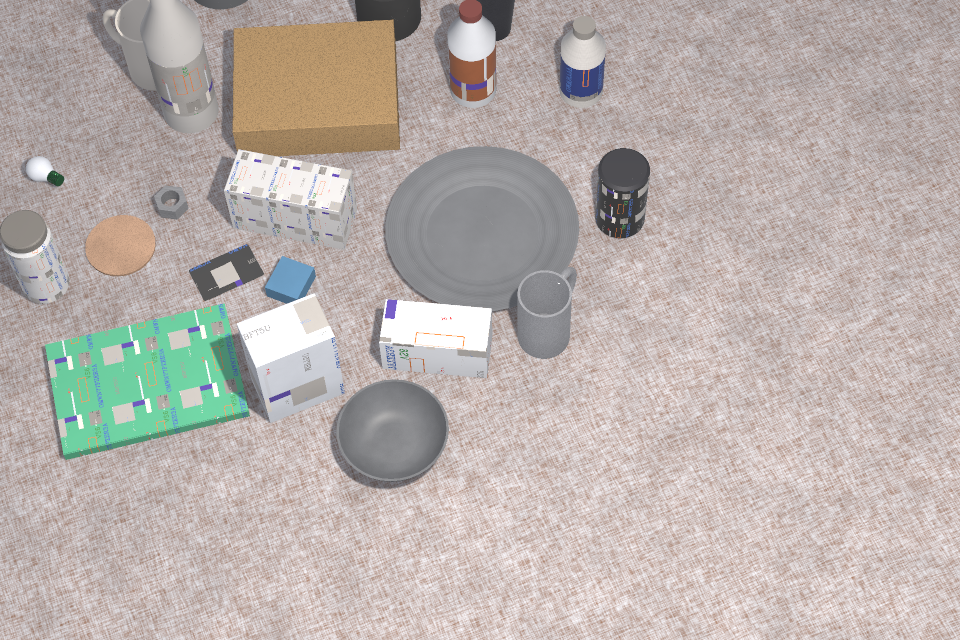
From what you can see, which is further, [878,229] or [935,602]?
[878,229]

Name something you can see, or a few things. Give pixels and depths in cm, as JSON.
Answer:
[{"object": "box", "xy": [292, 357], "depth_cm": 225.2}, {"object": "block", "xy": [290, 280], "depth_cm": 244.0}]

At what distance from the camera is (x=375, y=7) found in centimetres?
258.8

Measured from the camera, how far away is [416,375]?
7.864ft

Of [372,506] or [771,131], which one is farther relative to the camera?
[771,131]

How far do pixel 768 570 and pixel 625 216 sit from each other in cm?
49.4

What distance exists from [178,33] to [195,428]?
1.656 ft

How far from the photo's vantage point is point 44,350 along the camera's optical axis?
2.423 meters

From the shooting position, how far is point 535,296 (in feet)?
7.841

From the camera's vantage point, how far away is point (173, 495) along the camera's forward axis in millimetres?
2322

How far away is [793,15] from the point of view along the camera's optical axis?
2663 millimetres

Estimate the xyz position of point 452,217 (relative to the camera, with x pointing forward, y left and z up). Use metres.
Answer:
(2.505, 0.037, 0.136)

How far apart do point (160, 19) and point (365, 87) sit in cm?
29.7

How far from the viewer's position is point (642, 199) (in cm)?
242.2

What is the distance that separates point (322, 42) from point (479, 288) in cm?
42.0

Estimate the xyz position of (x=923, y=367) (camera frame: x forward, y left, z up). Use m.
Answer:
(2.390, -0.562, -0.060)

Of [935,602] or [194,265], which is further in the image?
[194,265]

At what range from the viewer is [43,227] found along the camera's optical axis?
7.701ft
